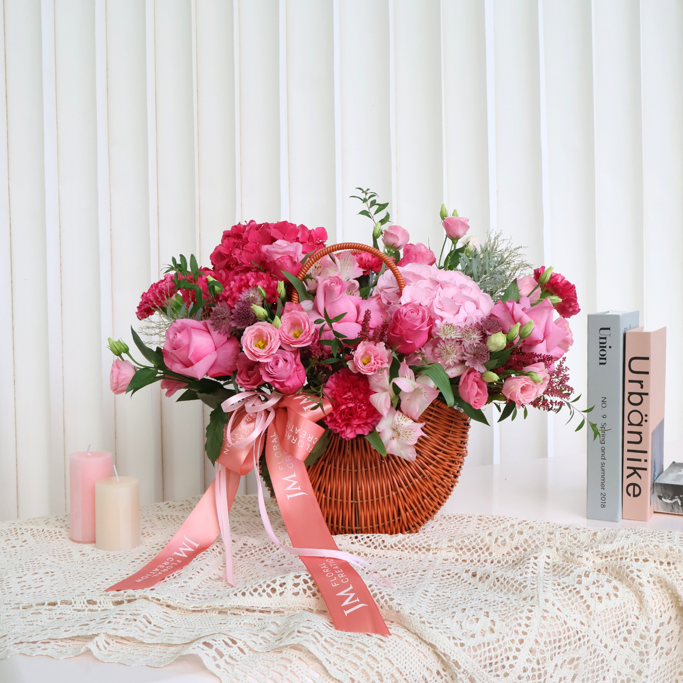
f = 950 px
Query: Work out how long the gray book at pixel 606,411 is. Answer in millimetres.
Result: 260 millimetres
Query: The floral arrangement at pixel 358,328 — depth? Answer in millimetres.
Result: 1003 millimetres
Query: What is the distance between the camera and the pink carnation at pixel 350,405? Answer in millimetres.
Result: 999 millimetres
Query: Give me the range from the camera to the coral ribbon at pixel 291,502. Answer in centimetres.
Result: 102.1 centimetres
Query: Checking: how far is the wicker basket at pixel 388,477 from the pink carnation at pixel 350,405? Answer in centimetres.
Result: 11.9 centimetres
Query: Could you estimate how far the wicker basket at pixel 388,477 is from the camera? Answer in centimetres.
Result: 106.9 centimetres
